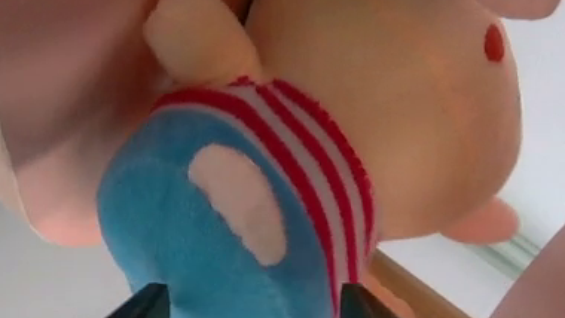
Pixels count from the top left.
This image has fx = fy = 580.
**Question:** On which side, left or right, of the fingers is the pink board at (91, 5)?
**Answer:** Left, as far as I can tell.

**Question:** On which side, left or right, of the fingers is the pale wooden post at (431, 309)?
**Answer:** Right, as far as I can tell.

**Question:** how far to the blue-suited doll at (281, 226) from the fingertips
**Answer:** approx 2.5 cm

